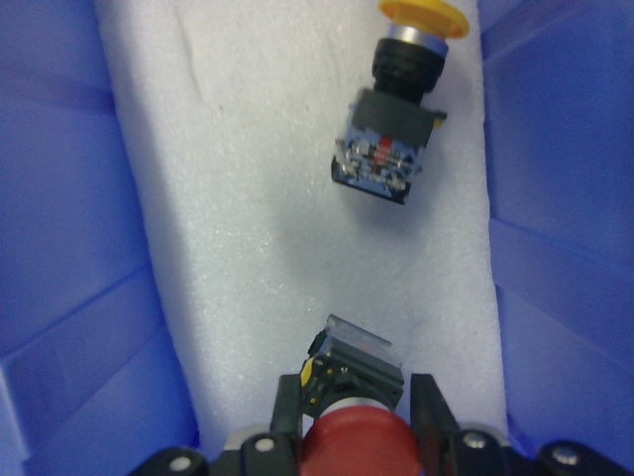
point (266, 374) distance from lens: 9.2 in
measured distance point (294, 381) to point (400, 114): 4.3 in
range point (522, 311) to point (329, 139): 4.6 in
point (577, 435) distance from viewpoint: 6.8 in
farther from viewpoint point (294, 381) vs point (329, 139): point (329, 139)
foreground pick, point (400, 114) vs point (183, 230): point (400, 114)
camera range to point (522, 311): 8.0 in
